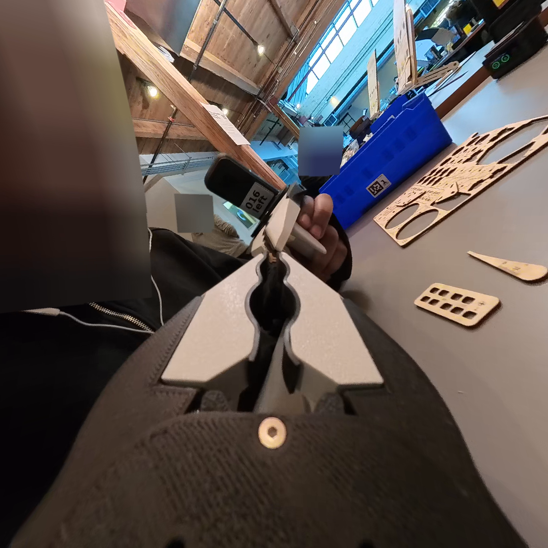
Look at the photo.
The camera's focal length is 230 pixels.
the point at <84, 403> camera range: 21.4 cm
sensor-to-point at <11, 435> distance: 18.2 cm
depth gap the point at <368, 18> vs the point at <147, 111>: 142.2 cm
the point at <436, 18> observed depth: 431.2 cm
farther one between the point at <545, 471> and the point at <70, 505>: The point at <545, 471>
the point at <545, 471> to the point at <70, 505> dist: 14.4 cm
